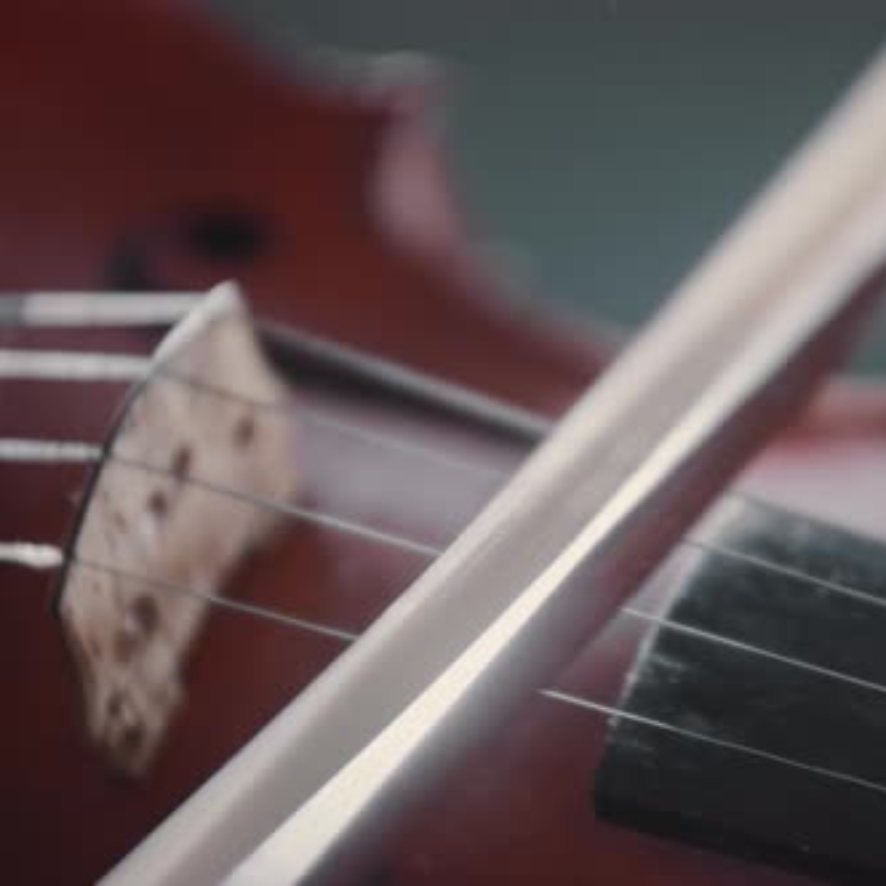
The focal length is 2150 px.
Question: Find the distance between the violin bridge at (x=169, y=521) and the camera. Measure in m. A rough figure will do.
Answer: Somewhere near 0.18 metres.

